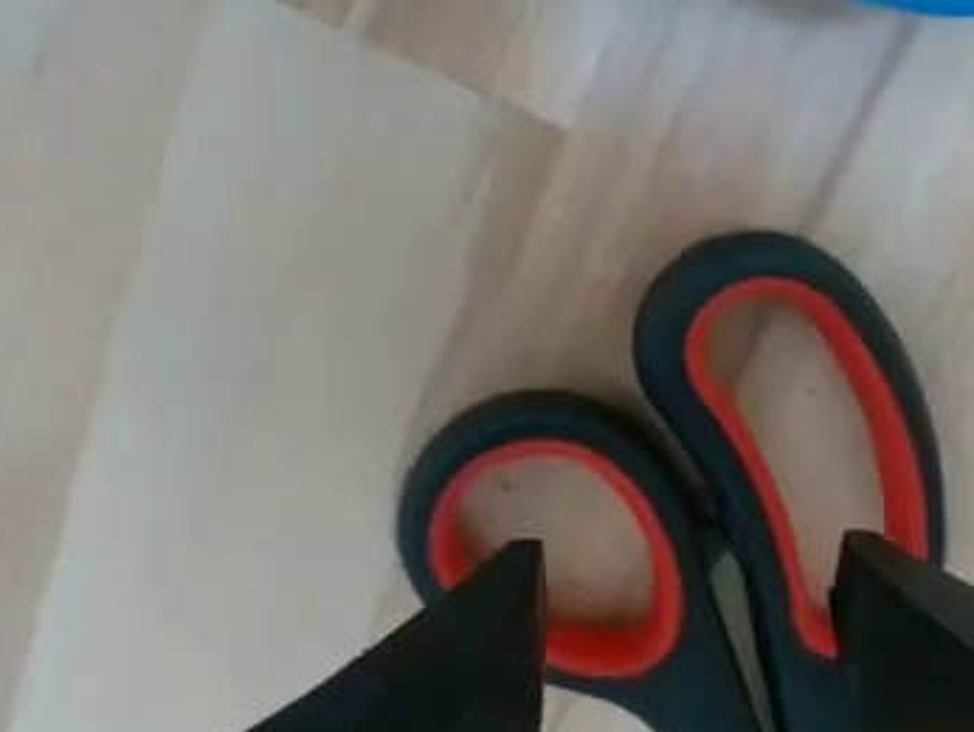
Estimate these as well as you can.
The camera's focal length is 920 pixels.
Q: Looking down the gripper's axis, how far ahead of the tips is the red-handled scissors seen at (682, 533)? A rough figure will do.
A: 2 cm.
